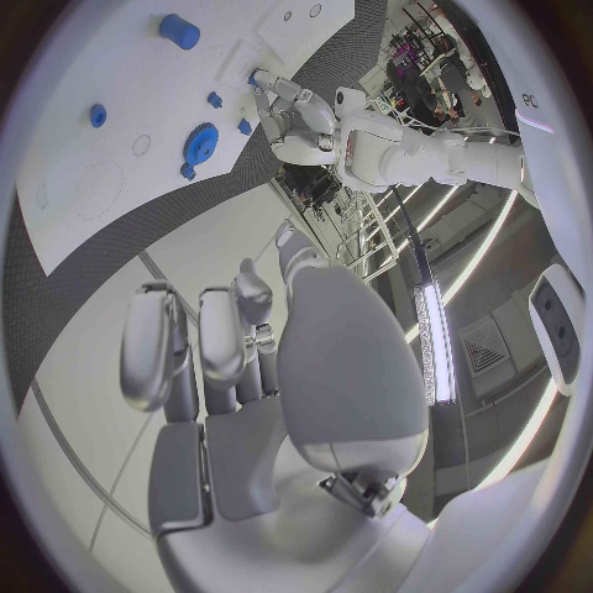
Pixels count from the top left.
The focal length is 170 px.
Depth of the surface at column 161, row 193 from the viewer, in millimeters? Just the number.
214
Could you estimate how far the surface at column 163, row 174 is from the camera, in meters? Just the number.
0.188
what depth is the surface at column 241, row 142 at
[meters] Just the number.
0.304
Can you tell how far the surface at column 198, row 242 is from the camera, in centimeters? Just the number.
103.8
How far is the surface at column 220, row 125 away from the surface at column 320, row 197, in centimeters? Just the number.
196.1
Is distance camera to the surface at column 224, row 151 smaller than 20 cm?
no
